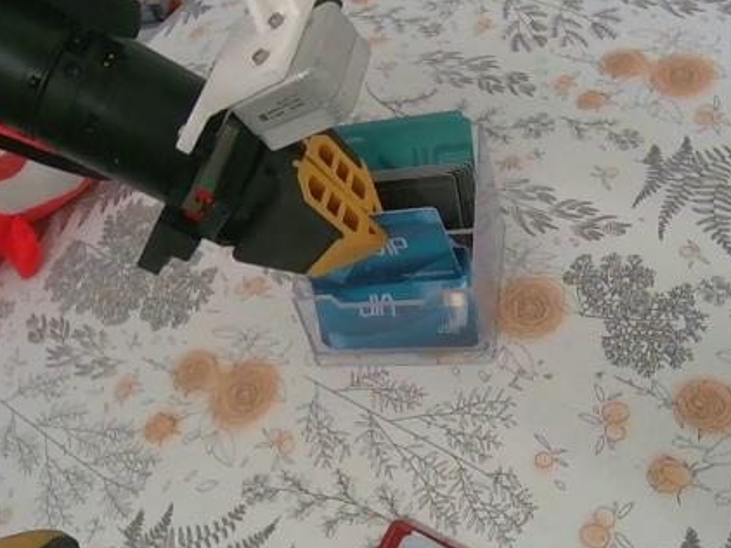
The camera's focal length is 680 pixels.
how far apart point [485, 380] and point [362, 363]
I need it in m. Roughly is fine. 0.07
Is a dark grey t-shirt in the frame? no
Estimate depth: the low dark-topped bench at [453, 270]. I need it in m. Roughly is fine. not in this picture
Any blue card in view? yes
